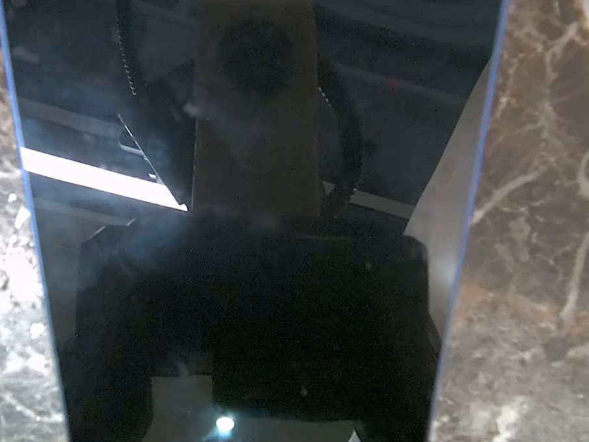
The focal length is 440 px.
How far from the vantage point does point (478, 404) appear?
131mm

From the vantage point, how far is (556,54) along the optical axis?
4.53 inches

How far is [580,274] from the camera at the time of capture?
0.127 meters

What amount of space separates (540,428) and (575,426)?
0.010 m

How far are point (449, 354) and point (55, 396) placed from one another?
11.1 centimetres

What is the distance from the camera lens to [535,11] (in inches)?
4.43

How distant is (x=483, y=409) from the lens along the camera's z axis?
0.431 ft

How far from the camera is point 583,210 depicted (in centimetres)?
12.4

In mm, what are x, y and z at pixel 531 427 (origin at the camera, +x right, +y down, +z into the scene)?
(68, 56, 134)

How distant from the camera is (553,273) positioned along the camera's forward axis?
126 millimetres

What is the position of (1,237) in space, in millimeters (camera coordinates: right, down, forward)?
(-76, 4, 105)

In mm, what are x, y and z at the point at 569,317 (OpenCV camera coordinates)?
(75, 25, 129)

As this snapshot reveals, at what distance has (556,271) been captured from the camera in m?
0.126

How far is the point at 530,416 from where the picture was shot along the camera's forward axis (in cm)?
13.4
